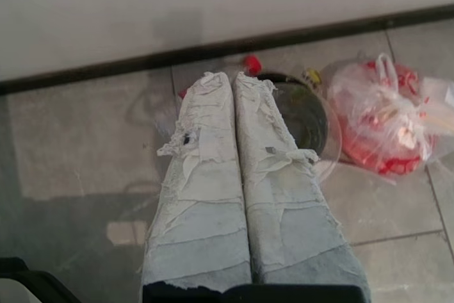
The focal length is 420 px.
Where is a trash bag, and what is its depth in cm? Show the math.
Location: (405, 124)
Opposite edges: (381, 54), (417, 168)
Size in the image = √((417 - 381)² + (168 - 54)²) = 120 px
True size ≈ 18.6 cm
Depth = focal length · true size / size in the image = 420 · 18.6 / 120 = 65.1 cm
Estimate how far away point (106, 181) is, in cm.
72.3
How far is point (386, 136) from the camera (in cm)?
62.5
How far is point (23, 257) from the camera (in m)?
0.697
